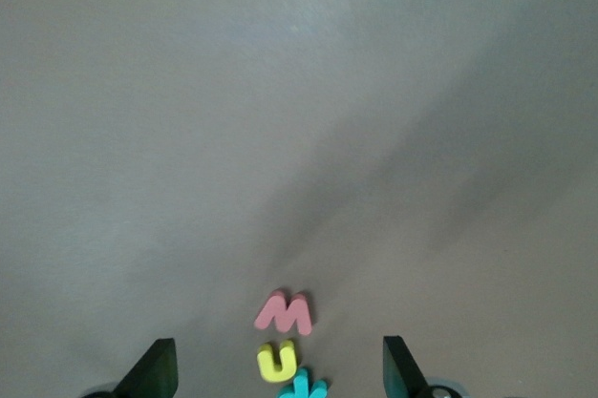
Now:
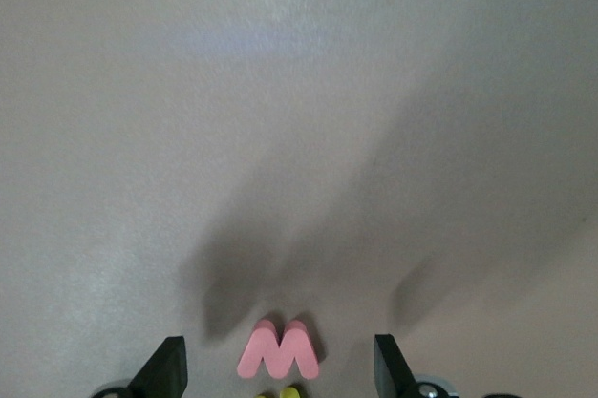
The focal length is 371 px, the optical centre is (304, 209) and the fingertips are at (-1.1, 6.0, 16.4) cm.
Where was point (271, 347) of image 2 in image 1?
[281, 309]
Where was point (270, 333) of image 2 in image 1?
[282, 299]
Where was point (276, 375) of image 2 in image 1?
[281, 329]
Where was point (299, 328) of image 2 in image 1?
[303, 299]
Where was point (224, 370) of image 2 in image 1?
[244, 322]
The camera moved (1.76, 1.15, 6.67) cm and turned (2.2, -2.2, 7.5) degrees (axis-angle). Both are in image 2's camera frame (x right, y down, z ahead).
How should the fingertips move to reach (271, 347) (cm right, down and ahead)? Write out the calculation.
Same point in image 1: (281, 309)
Lens distortion: small
Without the rotation = (281, 309) rotated by (-2.2, 2.2, -7.5) degrees = (309, 326)
Shift in x = 309 - 271 = 38 px
Pixels from centre = 309 - 304 = 5 px
Depth = (focal length · move right - pixels from centre · move ahead) / shift = (371 · 1.76 - 5 · 6.67) / 38 = (652.96 - 33.35) / 38 = 619.61 / 38 = 16.3 cm
Right of the camera = (x - centre x) · depth / focal length = (271 - 304) · 16.3 / 371 = -1.4 cm
Down from the camera = (y - centre y) · depth / focal length = (347 - 209) · 16.3 / 371 = 6.1 cm
Offset = (right, down, depth) - fingertips = (-1.4, 6.1, 16.3) - (-1.1, 6.0, 16.4) = (-0.3, 0.1, -0.1) cm
Between the fingers? yes
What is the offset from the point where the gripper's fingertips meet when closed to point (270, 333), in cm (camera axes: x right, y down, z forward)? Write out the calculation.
Same point in image 1: (282, 299)
Lens distortion: small
Without the rotation = (282, 299) rotated by (-2.2, 2.2, -7.5) degrees = (309, 315)
Shift in x = 309 - 270 = 39 px
Pixels from centre = 309 - 304 = 5 px
Depth = (focal length · move right - pixels from centre · move ahead) / shift = (371 · 1.76 - 5 · 6.67) / 39 = (652.96 - 33.35) / 39 = 619.61 / 39 = 15.9 cm
Right of the camera = (x - centre x) · depth / focal length = (270 - 304) · 15.9 / 371 = -1.5 cm
Down from the camera = (y - centre y) · depth / focal length = (333 - 209) · 15.9 / 371 = 5.3 cm
Offset = (right, down, depth) - fingertips = (-1.5, 5.3, 15.9) - (-1.1, 6.0, 16.4) = (-0.4, -0.7, -0.5) cm
Between the fingers? yes
